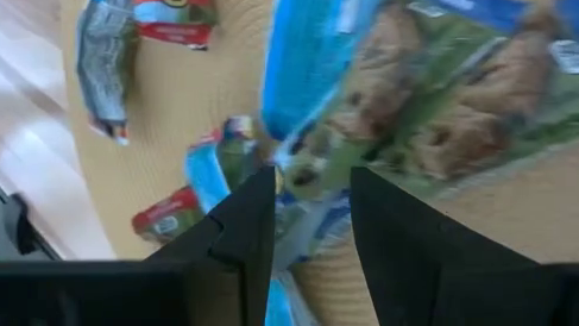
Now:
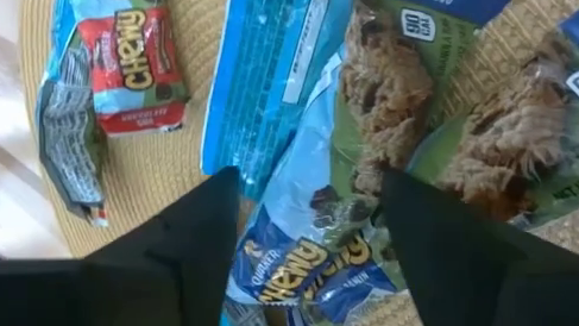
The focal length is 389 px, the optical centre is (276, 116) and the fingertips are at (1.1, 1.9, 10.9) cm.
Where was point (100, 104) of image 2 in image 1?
[140, 13]
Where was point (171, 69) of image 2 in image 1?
out of view
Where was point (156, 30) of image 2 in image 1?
out of view
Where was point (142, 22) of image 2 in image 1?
out of view
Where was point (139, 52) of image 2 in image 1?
out of view
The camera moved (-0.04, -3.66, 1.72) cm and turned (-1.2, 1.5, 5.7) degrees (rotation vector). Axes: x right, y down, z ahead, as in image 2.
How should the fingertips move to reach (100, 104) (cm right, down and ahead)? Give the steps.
In image 1: (140, 13)
Lens distortion: small
Corrected for the turn = (140, 13) rotated by (1.2, -1.5, -5.7) degrees = (118, 18)
Shift in y = 18 - 104 = -86 px
Pixels from centre = 18 - 116 = -98 px
Depth = (focal length × move down - pixels from centre × move ahead) / shift = (389 × (-3.66) - (-98) × 1.72) / (-86) = (-1423.74 - (-168.56)) / (-86) = -1255.18 / (-86) = 14.6 cm
Right of the camera = (x - centre x) × depth / focal length = (100 - 276) × 14.6 / 389 = -6.6 cm
Down from the camera = (y - centre y) × depth / focal length = (104 - 116) × 14.6 / 389 = -0.5 cm
Offset = (right, down, depth) - fingertips = (-6.6, -0.5, 14.6) - (1.1, 1.9, 10.9) = (-7.7, -2.4, 3.7) cm
Between the fingers? no
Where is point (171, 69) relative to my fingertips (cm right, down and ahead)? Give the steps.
In image 1: out of view, so can't triangulate
Depth ≈ 15.8 cm
Right of the camera = (x - centre x) × depth / focal length = (171 - 276) × 15.8 / 389 = -4.3 cm
Down from the camera = (y - centre y) × depth / focal length = (69 - 116) × 15.8 / 389 = -1.9 cm
Offset = (right, down, depth) - fingertips = (-4.3, -1.9, 15.8) - (1.1, 1.9, 10.9) = (-5.4, -3.8, 4.9) cm
Between the fingers? no
